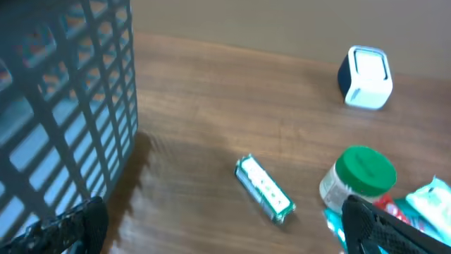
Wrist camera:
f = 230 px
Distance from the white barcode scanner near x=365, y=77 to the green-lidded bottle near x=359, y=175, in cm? 29.9cm
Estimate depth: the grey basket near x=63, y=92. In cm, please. 15.2cm
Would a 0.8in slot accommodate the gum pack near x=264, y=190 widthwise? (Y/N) N
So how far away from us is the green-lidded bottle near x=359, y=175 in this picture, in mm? 274mm
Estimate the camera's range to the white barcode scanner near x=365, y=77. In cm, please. 48.5cm
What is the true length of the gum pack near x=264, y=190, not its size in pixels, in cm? 10.0cm
